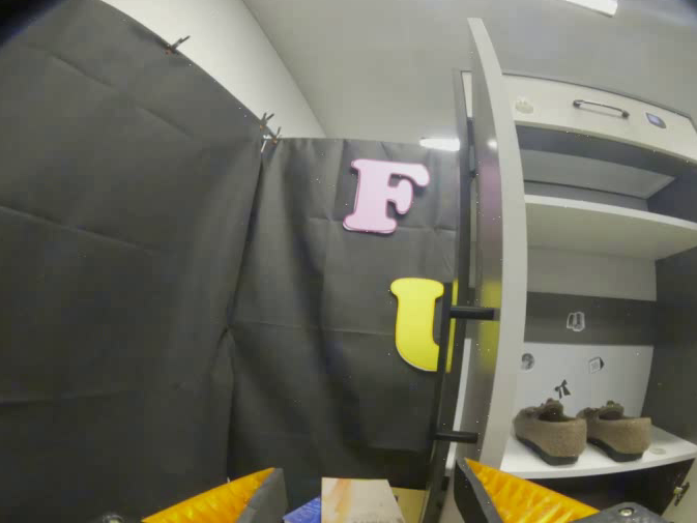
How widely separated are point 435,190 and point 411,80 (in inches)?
79.48

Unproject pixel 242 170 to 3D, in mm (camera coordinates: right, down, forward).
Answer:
(-430, -434, 1270)

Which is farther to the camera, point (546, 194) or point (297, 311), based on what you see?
point (297, 311)

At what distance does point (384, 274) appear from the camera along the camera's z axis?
1.14m

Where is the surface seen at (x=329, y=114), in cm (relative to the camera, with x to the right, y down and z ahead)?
(-20.8, -178.8, 320.9)

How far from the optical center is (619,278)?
22.95 inches

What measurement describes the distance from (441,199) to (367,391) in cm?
83.8

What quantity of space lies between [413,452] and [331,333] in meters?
0.55

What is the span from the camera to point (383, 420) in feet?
3.17

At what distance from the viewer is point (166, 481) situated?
2.360 feet

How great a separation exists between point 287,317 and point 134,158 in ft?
2.58

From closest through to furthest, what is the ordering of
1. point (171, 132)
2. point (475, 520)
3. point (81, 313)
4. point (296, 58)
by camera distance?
point (475, 520)
point (81, 313)
point (171, 132)
point (296, 58)

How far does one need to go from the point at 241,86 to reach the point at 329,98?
50.99 inches

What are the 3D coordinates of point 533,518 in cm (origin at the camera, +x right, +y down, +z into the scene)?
(6.3, 9.4, 6.4)

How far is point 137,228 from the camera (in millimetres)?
810

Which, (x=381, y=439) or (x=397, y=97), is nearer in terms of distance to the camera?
(x=381, y=439)

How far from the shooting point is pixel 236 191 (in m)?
1.23

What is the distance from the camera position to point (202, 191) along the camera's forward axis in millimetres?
1059

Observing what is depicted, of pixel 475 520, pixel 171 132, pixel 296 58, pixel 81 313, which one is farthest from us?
pixel 296 58

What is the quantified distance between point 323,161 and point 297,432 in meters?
1.19

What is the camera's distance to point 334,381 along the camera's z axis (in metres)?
1.03

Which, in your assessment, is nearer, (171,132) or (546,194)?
(546,194)

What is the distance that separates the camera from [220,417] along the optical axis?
1.01 m
